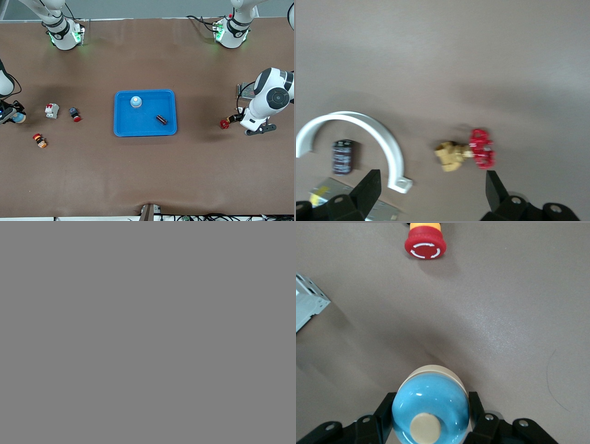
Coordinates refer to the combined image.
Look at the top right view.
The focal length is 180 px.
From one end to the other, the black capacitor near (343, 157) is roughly 2 inches.
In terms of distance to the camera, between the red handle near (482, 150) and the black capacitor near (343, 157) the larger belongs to the black capacitor.
